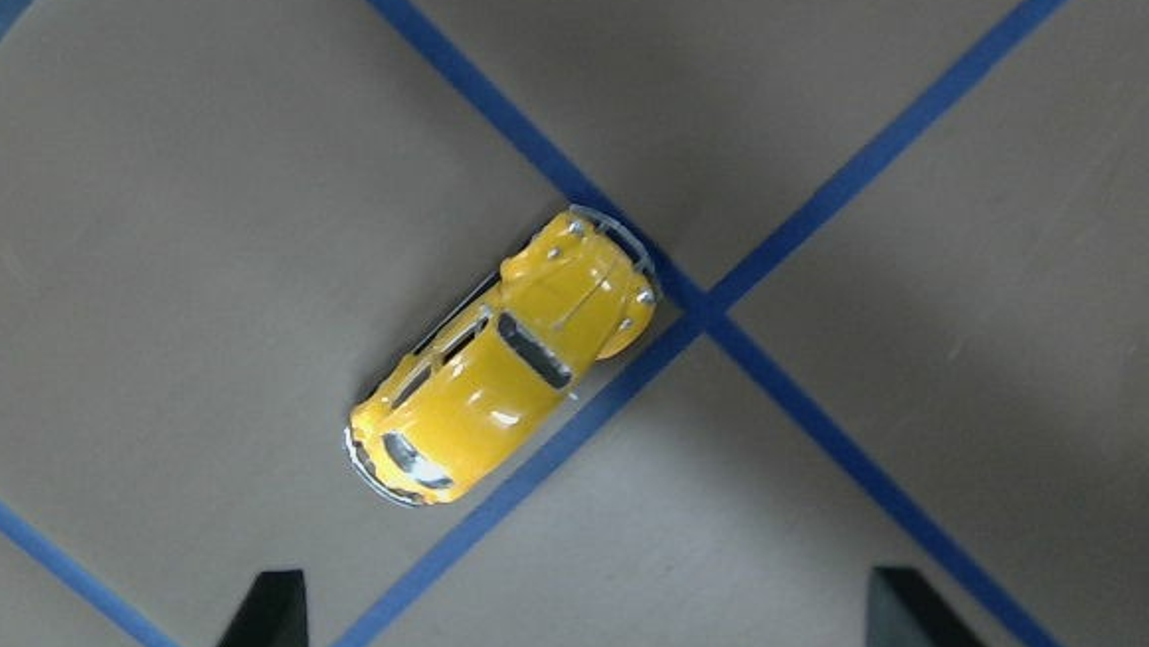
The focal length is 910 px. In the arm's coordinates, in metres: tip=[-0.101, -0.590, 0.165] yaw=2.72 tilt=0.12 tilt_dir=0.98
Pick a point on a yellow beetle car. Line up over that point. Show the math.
Yellow beetle car: pixel (570, 299)
Where the gripper would land: (568, 346)
Gap right in the picture ≈ 0.001 m
Gap up in the picture ≈ 0.014 m
Picture right, in the arm's axes = (cos(yaw), sin(yaw)) = (cos(2.72), sin(2.72)) = (-0.912, 0.409)
Picture up, in the arm's axes = (-sin(yaw), cos(yaw)) = (-0.409, -0.912)
Move = gap right × picture right + gap up × picture up = 0.001 × (-0.912, 0.409) + 0.014 × (-0.409, -0.912) = (-0.007, -0.012) m
New position = tip + move = (-0.101, -0.590) + (-0.007, -0.012) = (-0.108, -0.602) m
Length of the move = √((-0.007)² + (-0.012)²) = 0.014 m
Lined up before the move (within 0.02 m)? 0.014 < 0.02, so yes
